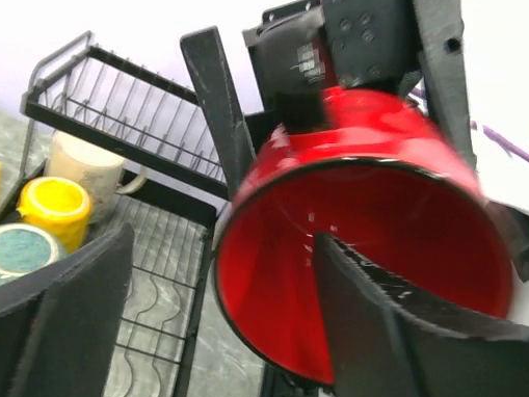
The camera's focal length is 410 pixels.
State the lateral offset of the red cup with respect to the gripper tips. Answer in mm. right: 60
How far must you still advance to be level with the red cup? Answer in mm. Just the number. 22
